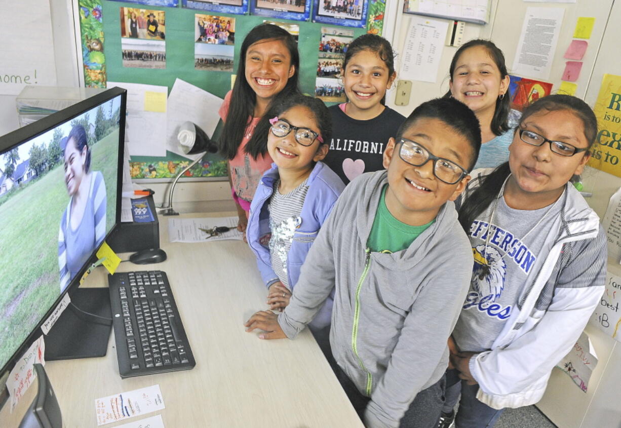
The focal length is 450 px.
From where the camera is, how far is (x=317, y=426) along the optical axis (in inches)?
35.7

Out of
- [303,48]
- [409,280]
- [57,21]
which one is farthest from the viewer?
[303,48]

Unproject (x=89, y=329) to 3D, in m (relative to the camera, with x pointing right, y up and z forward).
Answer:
(-0.54, -0.29, 1.10)

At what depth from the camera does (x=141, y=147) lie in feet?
6.06

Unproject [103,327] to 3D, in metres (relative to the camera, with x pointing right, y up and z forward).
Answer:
(-0.52, -0.28, 1.11)

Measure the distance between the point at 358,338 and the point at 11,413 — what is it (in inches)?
28.0

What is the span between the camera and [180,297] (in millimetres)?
1285

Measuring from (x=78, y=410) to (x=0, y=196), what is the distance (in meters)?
0.47

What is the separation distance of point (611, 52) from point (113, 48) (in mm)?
1891

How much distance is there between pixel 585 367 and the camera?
68.9 inches

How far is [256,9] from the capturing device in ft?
5.97

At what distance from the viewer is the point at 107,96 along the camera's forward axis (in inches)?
42.2

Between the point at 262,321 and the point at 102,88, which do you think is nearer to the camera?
the point at 262,321

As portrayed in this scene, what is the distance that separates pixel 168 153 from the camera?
6.20 feet

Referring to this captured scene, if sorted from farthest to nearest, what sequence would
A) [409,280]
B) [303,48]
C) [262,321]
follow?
[303,48], [262,321], [409,280]

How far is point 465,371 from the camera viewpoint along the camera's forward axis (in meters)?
1.29

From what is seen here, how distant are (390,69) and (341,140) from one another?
306 millimetres

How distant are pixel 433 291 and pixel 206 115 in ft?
4.25

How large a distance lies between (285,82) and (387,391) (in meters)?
1.13

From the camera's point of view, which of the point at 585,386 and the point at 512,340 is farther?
the point at 585,386

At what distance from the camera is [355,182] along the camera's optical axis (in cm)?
114

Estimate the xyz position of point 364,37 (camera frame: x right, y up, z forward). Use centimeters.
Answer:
(20, 64, 163)

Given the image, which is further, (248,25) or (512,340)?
(248,25)
